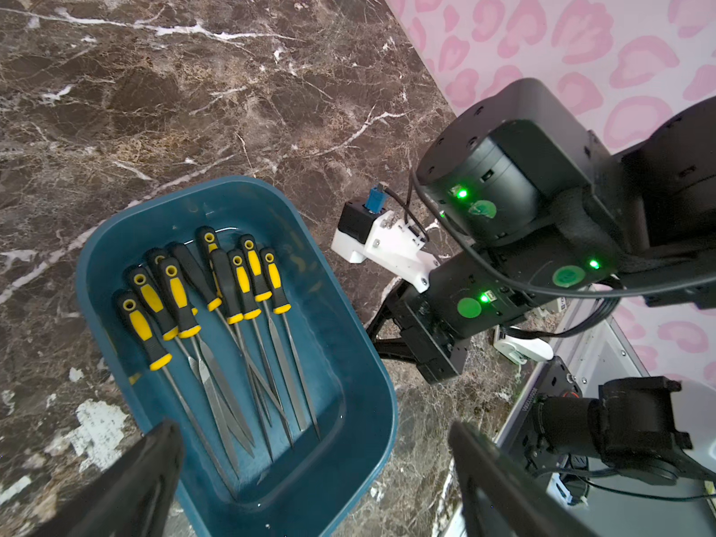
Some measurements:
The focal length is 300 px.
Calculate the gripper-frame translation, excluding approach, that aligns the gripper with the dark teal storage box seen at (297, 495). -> Go 1.3 centimetres to the left and 18.1 centimetres down.
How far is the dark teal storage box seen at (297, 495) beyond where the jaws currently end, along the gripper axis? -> Approximately 8.0 centimetres.
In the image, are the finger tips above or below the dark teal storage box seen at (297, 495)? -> In the image, the finger tips are above the dark teal storage box seen at (297, 495).
